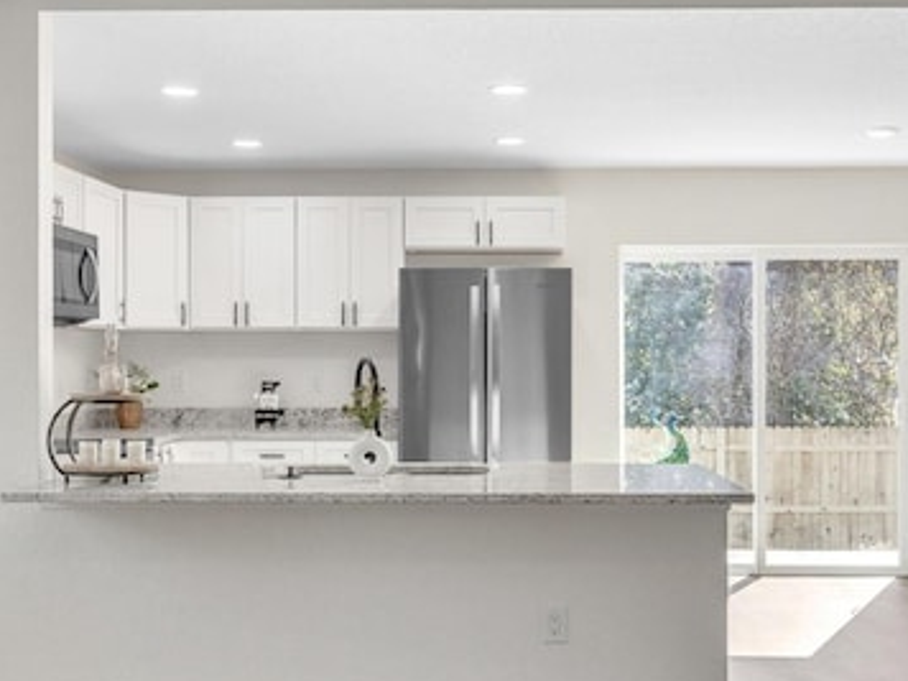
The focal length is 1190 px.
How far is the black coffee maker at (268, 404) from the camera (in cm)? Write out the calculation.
Endpoints: (269, 379), (268, 428)
Real span ≈ 27.7 cm
Apparent span = √((269 − 268)² + (428 − 379)²) = 49 px
Distance = focal length × real span ÷ apparent span = 1190 × 27.7 ÷ 49 = 672.7 cm
